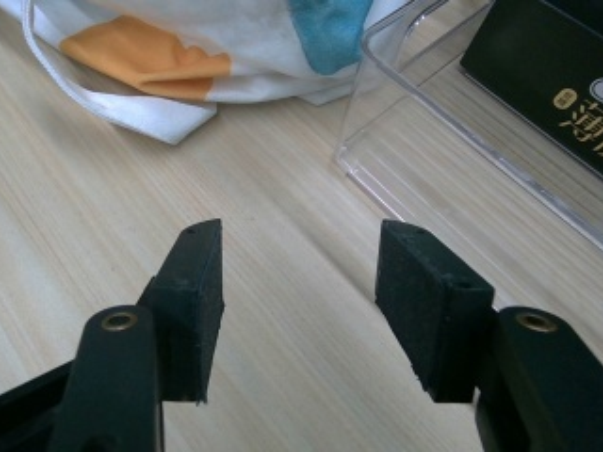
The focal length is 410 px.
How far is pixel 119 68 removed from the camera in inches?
7.89

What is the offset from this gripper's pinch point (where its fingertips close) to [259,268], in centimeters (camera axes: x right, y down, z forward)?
(-1.9, 1.4, 7.9)

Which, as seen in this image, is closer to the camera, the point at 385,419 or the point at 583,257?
the point at 385,419

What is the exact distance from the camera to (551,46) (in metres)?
0.202

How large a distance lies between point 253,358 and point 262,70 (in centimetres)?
13.7

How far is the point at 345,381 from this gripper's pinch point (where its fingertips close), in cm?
8.9

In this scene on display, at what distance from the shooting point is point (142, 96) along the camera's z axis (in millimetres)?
201

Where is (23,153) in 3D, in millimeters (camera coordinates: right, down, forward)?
(-149, -39, 205)

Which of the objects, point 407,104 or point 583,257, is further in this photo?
point 407,104

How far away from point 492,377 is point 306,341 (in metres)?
0.115

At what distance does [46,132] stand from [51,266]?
0.079 metres

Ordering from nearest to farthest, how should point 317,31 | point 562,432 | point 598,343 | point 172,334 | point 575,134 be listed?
point 562,432 < point 172,334 < point 317,31 < point 598,343 < point 575,134

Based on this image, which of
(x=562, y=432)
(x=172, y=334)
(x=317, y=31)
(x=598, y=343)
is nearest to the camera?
(x=562, y=432)

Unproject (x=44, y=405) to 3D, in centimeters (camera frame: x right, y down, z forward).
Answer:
(-4.1, 2.9, 6.1)

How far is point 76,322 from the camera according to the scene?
0.174 meters

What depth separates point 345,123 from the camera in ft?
0.726

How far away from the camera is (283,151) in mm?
219

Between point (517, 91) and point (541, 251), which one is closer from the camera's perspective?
point (541, 251)

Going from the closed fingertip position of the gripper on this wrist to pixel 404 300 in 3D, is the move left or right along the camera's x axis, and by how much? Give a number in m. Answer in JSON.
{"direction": "right", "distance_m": 0.023}

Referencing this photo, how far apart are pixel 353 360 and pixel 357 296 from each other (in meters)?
0.028

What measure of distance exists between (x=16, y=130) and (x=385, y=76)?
0.195 meters

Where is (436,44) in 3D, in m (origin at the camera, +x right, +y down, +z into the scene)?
(0.076, -0.104, 0.240)

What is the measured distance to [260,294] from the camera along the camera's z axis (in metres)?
0.187

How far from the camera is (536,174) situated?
226 mm

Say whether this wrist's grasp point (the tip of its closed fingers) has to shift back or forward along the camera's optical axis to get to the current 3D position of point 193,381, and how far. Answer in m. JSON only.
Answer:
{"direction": "back", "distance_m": 0.039}

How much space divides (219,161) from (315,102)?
6.4 centimetres

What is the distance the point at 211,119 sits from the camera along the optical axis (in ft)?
0.731
